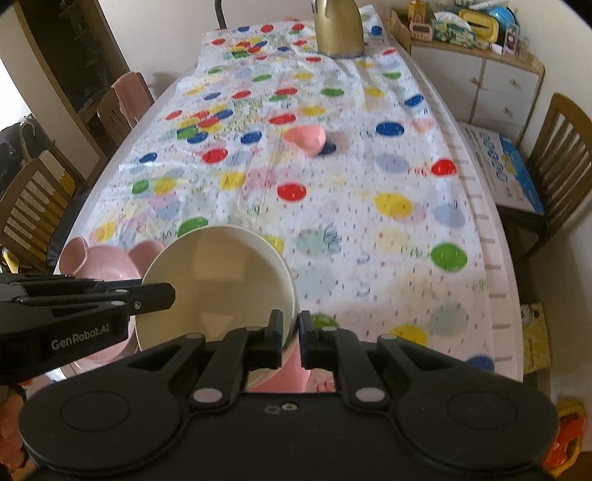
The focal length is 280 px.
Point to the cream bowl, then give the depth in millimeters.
(218, 285), 184 millimeters
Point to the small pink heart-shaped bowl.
(306, 138)
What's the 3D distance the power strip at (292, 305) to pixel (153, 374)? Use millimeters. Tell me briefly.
I can't answer that: there isn't a power strip in the photo.
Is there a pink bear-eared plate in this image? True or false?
true
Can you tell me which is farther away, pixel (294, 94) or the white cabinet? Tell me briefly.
The white cabinet is further.
